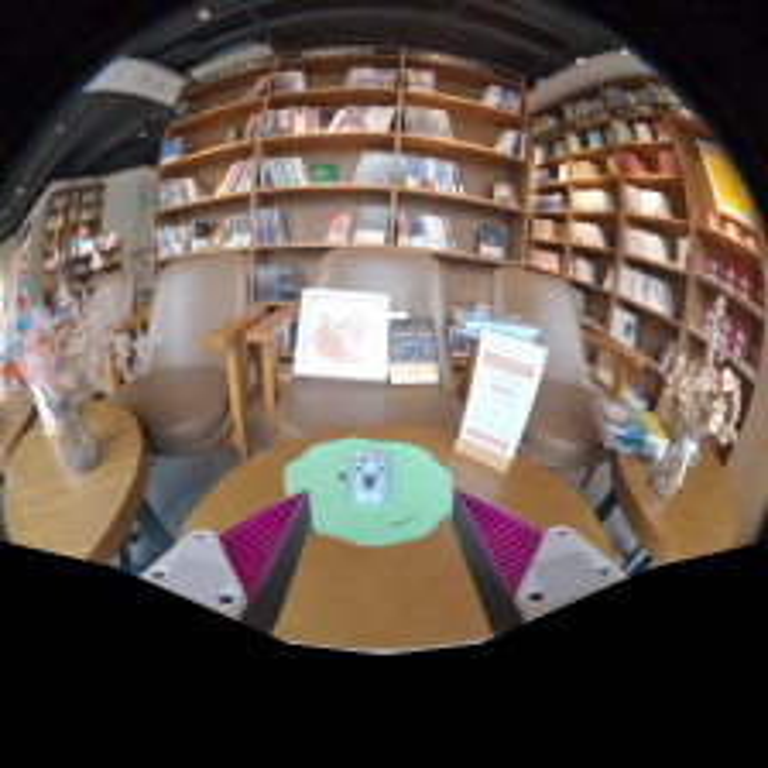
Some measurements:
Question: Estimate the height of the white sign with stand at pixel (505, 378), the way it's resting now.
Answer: Approx. 21 cm

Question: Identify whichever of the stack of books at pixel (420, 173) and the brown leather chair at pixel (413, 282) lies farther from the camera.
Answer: The stack of books

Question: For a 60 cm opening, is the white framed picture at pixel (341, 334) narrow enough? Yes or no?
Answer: Yes

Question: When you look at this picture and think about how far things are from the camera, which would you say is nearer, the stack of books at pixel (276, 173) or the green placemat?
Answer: The green placemat

